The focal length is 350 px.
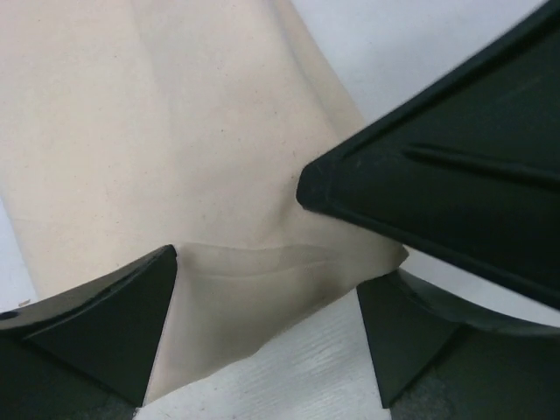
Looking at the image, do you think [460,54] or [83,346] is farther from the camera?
[460,54]

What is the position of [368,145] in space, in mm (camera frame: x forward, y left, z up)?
(101, -26, 20)

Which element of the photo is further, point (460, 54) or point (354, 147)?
point (460, 54)

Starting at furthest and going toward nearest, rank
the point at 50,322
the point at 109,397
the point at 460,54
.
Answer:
1. the point at 460,54
2. the point at 109,397
3. the point at 50,322

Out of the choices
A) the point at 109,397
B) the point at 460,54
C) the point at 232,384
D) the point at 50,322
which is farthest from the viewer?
the point at 460,54

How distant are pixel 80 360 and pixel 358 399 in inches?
9.22

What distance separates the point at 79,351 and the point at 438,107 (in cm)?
10.4

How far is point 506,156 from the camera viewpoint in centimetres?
7.7

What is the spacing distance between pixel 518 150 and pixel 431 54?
0.27 m

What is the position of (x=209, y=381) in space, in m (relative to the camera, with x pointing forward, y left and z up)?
(0.263, 0.053, -0.129)

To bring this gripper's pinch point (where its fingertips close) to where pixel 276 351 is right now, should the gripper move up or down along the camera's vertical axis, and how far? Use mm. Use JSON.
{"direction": "down", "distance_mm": 89}

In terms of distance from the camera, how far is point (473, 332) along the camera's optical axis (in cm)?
6.2

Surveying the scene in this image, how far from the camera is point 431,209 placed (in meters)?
0.09

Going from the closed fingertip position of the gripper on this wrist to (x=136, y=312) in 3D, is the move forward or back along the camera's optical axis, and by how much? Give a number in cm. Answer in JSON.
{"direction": "back", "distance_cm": 4.1}

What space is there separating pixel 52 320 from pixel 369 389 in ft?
0.81

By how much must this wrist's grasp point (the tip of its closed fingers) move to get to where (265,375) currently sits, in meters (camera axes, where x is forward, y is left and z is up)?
(0.114, 0.005, -0.107)

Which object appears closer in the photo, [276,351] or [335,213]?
[335,213]

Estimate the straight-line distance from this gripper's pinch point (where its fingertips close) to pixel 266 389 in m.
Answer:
0.16

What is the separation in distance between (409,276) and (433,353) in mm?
32

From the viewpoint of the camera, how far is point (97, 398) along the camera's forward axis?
0.282ft

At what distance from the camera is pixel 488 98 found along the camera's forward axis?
0.08m

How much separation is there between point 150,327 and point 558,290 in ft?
0.39

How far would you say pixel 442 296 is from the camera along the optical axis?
3.59 inches

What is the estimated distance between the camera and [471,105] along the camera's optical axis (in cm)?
8.0

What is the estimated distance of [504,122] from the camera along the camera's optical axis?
76 mm

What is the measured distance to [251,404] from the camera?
0.854 feet

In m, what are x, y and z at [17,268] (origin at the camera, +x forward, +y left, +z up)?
(0.283, 0.217, -0.045)
